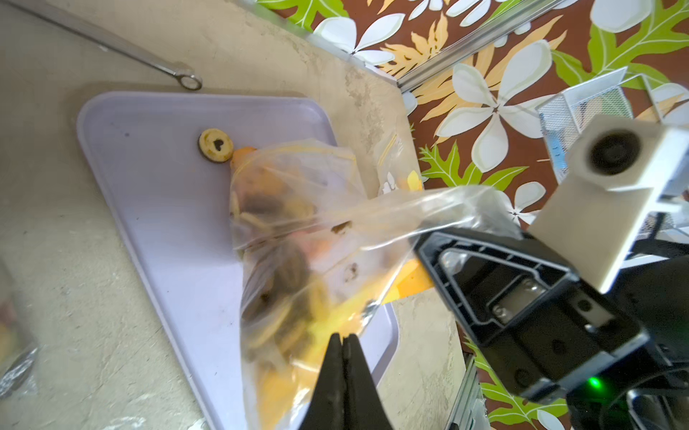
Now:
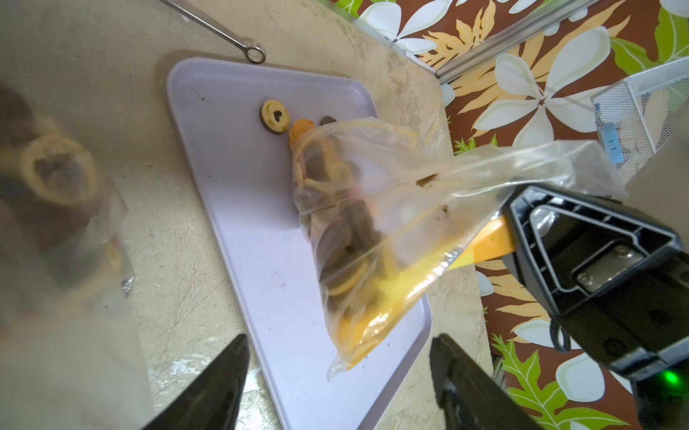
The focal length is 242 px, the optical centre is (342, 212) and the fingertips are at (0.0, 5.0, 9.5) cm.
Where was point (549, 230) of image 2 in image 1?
[463, 266]
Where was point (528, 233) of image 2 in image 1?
[440, 274]
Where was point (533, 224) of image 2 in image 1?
[443, 265]
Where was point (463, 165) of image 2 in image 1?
[378, 209]
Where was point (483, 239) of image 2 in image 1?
[404, 278]
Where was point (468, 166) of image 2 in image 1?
[382, 211]
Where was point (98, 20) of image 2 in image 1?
out of view
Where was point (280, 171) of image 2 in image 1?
[222, 203]
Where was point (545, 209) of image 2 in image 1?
[453, 252]
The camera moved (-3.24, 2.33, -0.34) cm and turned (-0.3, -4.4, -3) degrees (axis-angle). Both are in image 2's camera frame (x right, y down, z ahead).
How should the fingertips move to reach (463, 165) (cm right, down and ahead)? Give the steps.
Same point in image 1: (378, 209)
Lens distortion: small
Corrected for the turn = (378, 209) rotated by (0.3, 4.4, 3) degrees = (397, 210)
Shift in x = 397 − 463 = -66 px
Pixels from centre = 397 − 342 = 55 px
Depth = (focal length × move right − pixels from centre × move ahead) / shift = (242 × (-3.24) − 55 × (-0.34)) / (-66) = (-784.08 − (-18.7)) / (-66) = -765.38 / (-66) = 11.6 cm
Right of the camera ≈ 5.8 cm
Down from the camera ≈ -2.1 cm
From the fingertips = (right, down, depth) − fingertips = (5.8, -2.1, 11.6) − (0.0, 5.0, 9.5) = (5.8, -7.1, 2.1) cm
Is that point where the fingertips would close? no
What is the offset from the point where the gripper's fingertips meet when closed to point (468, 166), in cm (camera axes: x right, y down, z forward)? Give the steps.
Same point in image 1: (382, 211)
Lens distortion: small
Corrected for the turn = (382, 211) rotated by (0.3, 4.4, 3) degrees = (401, 212)
Shift in x = 401 − 468 = -67 px
Pixels from centre = 401 − 342 = 59 px
Depth = (focal length × move right − pixels from centre × move ahead) / shift = (242 × (-3.24) − 59 × (-0.34)) / (-67) = (-784.08 − (-20.06)) / (-67) = -764.02 / (-67) = 11.4 cm
Right of the camera ≈ 6.0 cm
Down from the camera ≈ -2.0 cm
From the fingertips = (right, down, depth) − fingertips = (6.0, -2.0, 11.4) − (0.0, 5.0, 9.5) = (6.0, -7.0, 1.9) cm
Is that point where the fingertips would close? no
